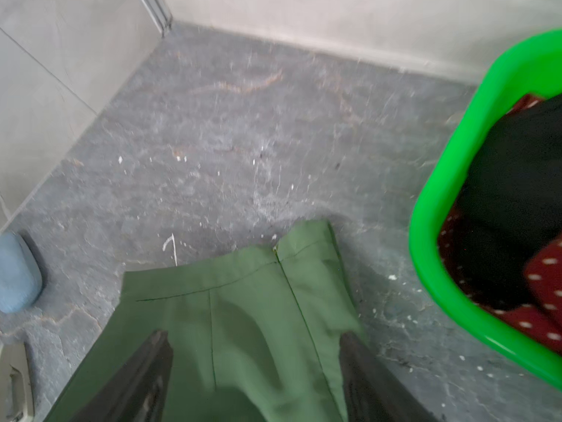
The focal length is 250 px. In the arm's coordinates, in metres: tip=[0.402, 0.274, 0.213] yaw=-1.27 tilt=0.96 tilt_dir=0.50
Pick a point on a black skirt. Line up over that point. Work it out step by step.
Black skirt: pixel (548, 170)
Going straight down, the gripper lands at: (304, 337)
Gap right in the image ≈ 0.193 m
Gap up in the image ≈ 0.105 m
Image right, in the arm's axes = (cos(yaw), sin(yaw)) = (cos(-1.27), sin(-1.27)) = (0.296, -0.955)
Image up, in the arm's axes = (-sin(yaw), cos(yaw)) = (0.955, 0.296)
Move = gap right × image right + gap up × image up = 0.193 × (0.296, -0.955) + 0.105 × (0.955, 0.296) = (0.157, -0.153) m
New position = tip + move = (0.402, 0.274) + (0.157, -0.153) = (0.559, 0.121) m
Distance to move = √(0.157² + (-0.153)²) = 0.219 m
Lined up before the move (within 0.02 m)? 0.219 ≥ 0.02, so no
